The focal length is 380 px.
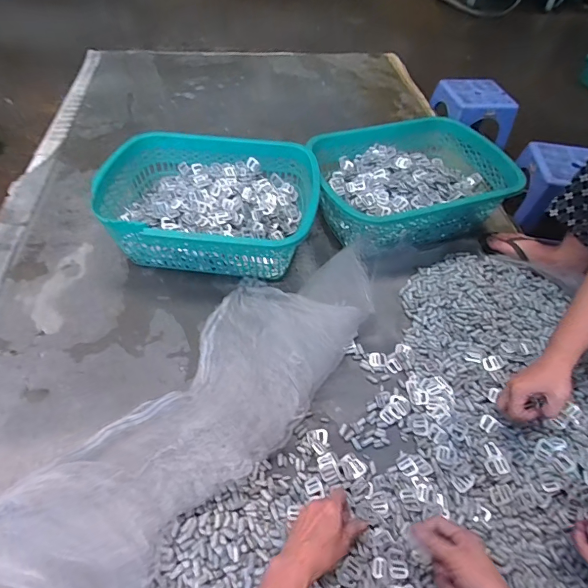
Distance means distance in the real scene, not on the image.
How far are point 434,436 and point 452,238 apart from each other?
1.567 feet

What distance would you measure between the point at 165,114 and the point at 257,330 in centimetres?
100.5

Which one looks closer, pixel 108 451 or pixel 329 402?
pixel 108 451

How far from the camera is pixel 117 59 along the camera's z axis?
1658mm

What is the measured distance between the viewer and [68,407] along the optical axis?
0.66m

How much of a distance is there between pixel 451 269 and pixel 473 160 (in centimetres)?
32.5

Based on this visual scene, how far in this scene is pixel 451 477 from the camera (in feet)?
2.02

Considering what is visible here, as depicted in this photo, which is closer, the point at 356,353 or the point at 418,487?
the point at 418,487

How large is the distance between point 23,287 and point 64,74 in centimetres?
148.4

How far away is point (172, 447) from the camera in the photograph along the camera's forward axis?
0.55m

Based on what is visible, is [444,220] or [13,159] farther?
[13,159]

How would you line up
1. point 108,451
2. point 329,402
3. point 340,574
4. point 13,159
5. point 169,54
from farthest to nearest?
1. point 169,54
2. point 13,159
3. point 329,402
4. point 108,451
5. point 340,574

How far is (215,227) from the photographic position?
2.710 ft

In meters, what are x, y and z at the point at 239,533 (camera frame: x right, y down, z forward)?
(-0.074, 0.327, 0.525)

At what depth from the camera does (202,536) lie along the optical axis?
522mm

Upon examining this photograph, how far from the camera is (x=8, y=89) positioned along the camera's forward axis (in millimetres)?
1634

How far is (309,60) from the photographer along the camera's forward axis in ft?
5.56

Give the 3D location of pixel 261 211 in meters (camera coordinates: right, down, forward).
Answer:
(-0.074, -0.188, 0.879)

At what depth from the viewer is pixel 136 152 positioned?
91.7cm

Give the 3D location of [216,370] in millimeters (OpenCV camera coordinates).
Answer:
(-132, 129, 651)

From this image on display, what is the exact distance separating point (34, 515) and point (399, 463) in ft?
1.71

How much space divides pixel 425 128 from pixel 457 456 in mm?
849

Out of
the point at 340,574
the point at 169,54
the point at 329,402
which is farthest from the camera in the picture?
the point at 169,54
